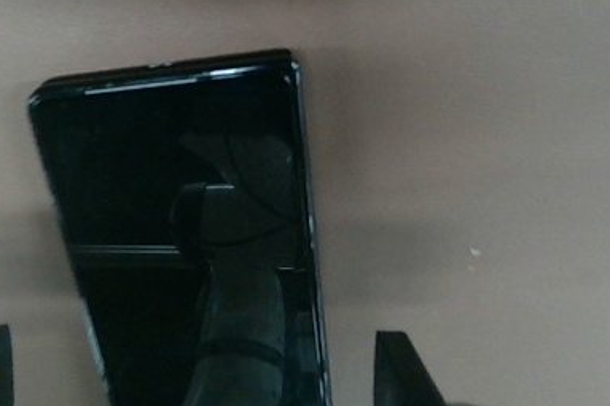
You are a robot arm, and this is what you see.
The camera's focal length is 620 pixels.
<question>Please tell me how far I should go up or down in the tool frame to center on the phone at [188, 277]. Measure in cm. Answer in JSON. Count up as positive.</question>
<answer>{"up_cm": 1.2}</answer>
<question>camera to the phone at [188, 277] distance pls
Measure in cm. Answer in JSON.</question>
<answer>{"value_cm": 17.9}</answer>
